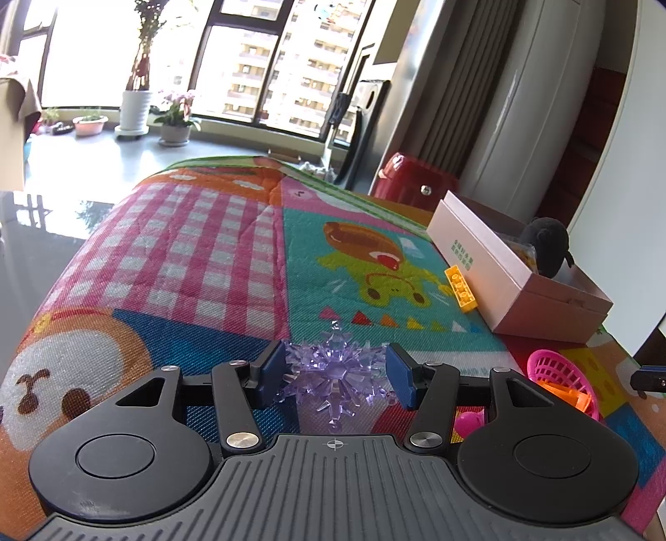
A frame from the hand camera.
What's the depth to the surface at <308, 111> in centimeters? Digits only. 263
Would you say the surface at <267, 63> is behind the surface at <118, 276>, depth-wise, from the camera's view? yes
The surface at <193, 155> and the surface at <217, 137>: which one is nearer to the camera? surface at <193, 155>
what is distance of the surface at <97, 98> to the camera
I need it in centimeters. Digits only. 202
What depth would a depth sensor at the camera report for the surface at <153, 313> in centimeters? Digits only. 15
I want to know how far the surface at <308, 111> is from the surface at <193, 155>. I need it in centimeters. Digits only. 118
